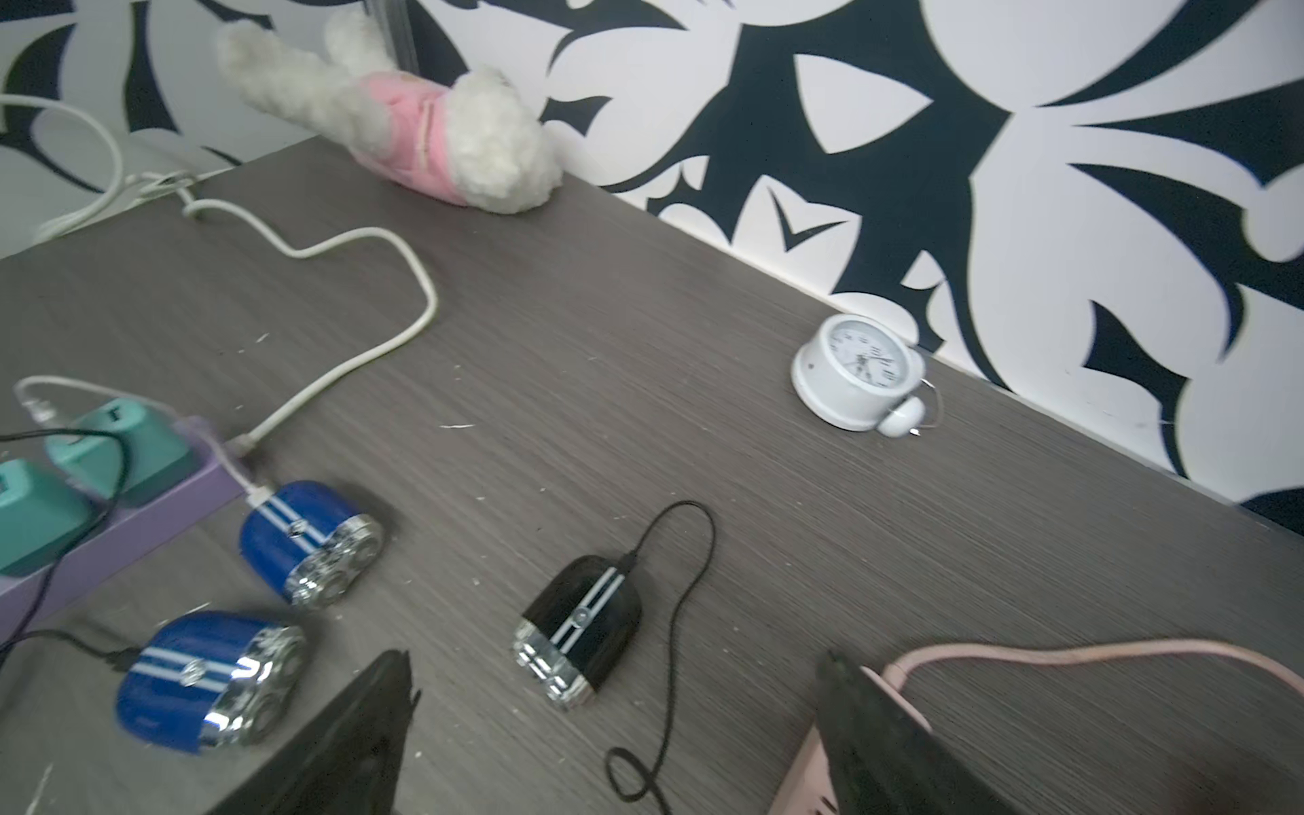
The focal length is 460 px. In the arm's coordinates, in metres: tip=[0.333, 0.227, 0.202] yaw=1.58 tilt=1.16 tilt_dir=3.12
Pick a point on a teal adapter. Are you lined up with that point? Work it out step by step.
Teal adapter: pixel (88, 456)
Spot straight below the gripper: (605, 758)
Error right in the image ~ -0.275 m
Error up in the image ~ 0.110 m
Image right, in the arm's axes = (cos(yaw), sin(yaw)) = (cos(1.58), sin(1.58)) = (-0.009, 1.000)
Image up, in the arm's axes = (-sin(yaw), cos(yaw)) = (-1.000, -0.009)
Move = error right * image right + error up * image up = -0.275 * (-0.009, 1.000) + 0.110 * (-1.000, -0.009) = (-0.108, -0.276) m
New position = tip + move = (0.333, 0.227) + (-0.108, -0.276) = (0.225, -0.049) m
Length of the move = sqrt((-0.108)**2 + (-0.276)**2) = 0.296 m
Lined up (within 0.02 m)? 0.296 >= 0.02, so no
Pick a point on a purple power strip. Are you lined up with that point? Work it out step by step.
Purple power strip: pixel (142, 528)
Spot straight below the gripper: (605, 758)
Error right in the image ~ -0.277 m
Error up in the image ~ 0.097 m
Image right, in the arm's axes = (cos(yaw), sin(yaw)) = (cos(1.58), sin(1.58)) = (-0.009, 1.000)
Image up, in the arm's axes = (-sin(yaw), cos(yaw)) = (-1.000, -0.009)
Move = error right * image right + error up * image up = -0.277 * (-0.009, 1.000) + 0.097 * (-1.000, -0.009) = (-0.095, -0.278) m
New position = tip + move = (0.333, 0.227) + (-0.095, -0.278) = (0.238, -0.051) m
Length of the move = sqrt((-0.095)**2 + (-0.278)**2) = 0.294 m
Lined up (within 0.02 m)? 0.294 >= 0.02, so no
